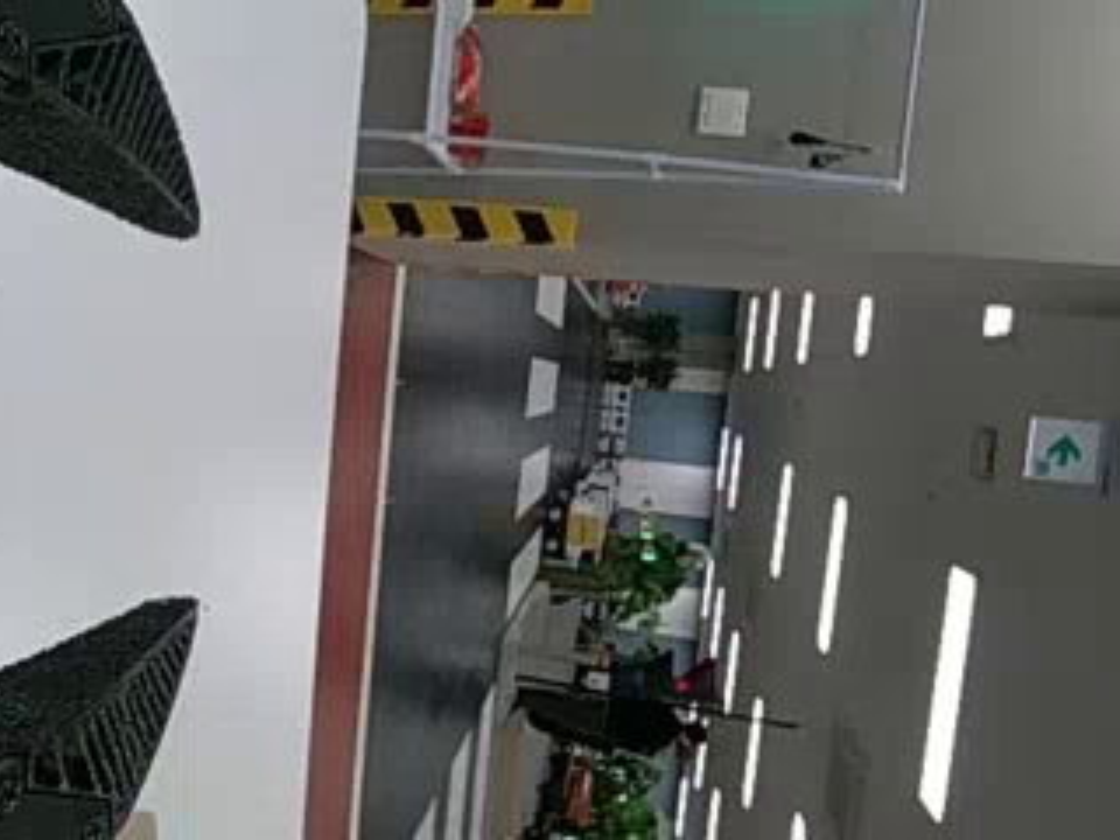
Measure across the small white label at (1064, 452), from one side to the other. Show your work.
Physical size ≈ 21.4 cm
Edge pixels: (1064, 421), (1064, 481)
Apparent size = 481 - 421 = 60 px
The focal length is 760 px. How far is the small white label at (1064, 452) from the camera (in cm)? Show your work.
Depth = focal length * physical size / apparent size = 760 * 21.4 / 60 = 271.1 cm
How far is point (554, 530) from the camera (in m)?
9.188
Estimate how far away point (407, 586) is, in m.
3.728
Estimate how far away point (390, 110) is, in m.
2.162
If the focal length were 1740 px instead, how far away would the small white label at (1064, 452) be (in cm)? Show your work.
Depth = focal length * physical size / apparent size = 1740 * 21.4 / 60 = 620.6 cm
